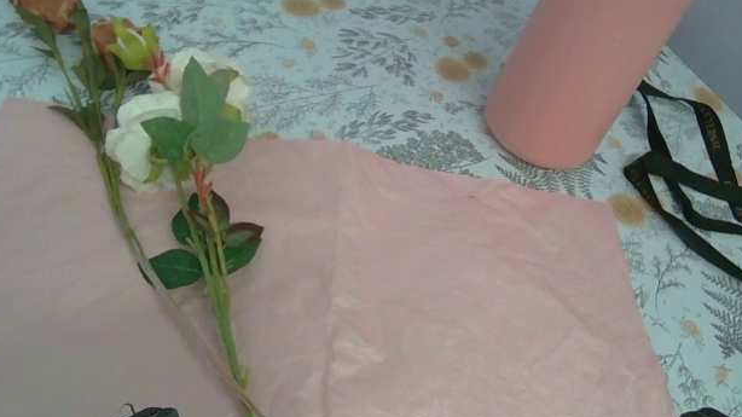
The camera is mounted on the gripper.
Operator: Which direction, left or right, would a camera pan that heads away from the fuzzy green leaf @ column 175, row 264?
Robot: right
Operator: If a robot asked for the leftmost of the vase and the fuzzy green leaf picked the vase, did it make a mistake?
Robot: yes
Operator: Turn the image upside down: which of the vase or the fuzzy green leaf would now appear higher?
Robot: the fuzzy green leaf
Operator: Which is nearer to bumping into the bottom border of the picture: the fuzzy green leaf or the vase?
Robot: the fuzzy green leaf
